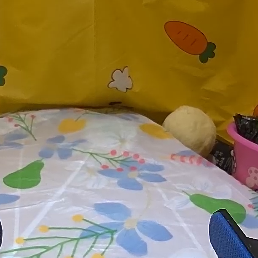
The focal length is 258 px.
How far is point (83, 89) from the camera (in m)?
0.579
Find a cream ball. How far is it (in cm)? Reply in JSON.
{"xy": [189, 133], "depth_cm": 58.0}
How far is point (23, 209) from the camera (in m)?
0.309
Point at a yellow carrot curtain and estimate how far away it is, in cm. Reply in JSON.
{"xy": [108, 2], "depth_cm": 48.7}
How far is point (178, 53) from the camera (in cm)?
66.5
